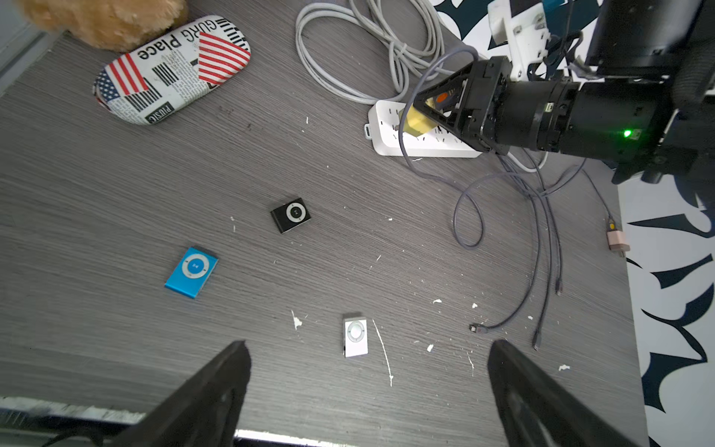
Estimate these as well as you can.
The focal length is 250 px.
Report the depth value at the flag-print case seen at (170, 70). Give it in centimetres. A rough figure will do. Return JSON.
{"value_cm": 26}

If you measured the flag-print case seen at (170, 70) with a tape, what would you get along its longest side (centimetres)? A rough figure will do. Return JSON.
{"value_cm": 16}

